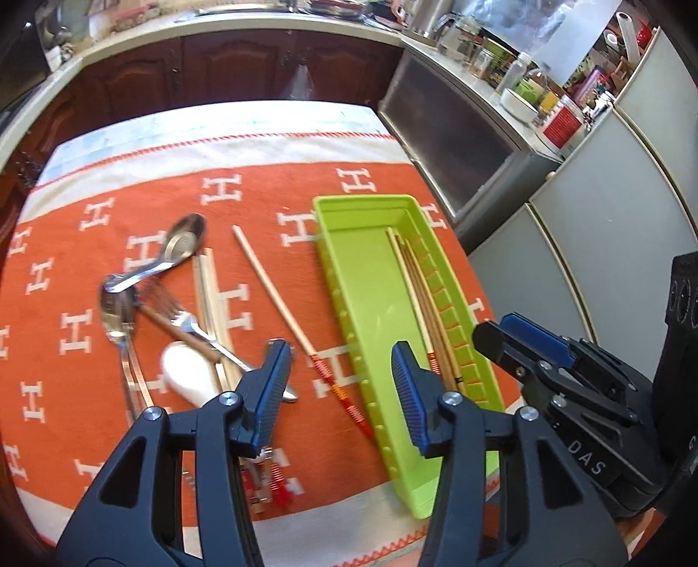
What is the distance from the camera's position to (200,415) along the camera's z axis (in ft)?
0.21

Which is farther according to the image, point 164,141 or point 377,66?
point 377,66

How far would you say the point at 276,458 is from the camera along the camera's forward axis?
174 millimetres

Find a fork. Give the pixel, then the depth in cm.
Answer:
[175, 310], 20.3 cm

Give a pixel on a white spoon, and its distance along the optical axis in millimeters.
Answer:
(190, 371), 173 millimeters

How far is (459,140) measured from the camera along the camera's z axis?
62.9cm

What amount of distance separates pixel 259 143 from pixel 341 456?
0.38m

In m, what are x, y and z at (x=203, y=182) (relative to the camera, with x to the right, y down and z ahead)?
(-0.164, -0.109, 0.276)

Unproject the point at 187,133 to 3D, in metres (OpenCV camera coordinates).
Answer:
(-0.232, -0.213, 0.314)

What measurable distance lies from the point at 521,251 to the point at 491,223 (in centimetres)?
15.8

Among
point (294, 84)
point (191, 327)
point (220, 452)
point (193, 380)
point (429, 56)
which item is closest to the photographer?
point (220, 452)

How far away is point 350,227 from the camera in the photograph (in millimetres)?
289

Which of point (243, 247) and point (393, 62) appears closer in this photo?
point (243, 247)

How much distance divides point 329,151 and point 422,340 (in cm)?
28.1

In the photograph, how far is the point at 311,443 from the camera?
187 mm

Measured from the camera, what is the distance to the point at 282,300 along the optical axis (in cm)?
23.9

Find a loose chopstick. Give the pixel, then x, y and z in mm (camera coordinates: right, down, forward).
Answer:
(277, 298), at (-57, 21, 234)

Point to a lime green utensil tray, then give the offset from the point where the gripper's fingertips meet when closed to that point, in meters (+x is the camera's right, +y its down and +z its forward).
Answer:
(375,305), offset (0.033, -0.005, 0.129)

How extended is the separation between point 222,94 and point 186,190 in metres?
0.67

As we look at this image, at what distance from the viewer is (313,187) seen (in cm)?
31.5

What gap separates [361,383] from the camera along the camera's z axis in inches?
8.36
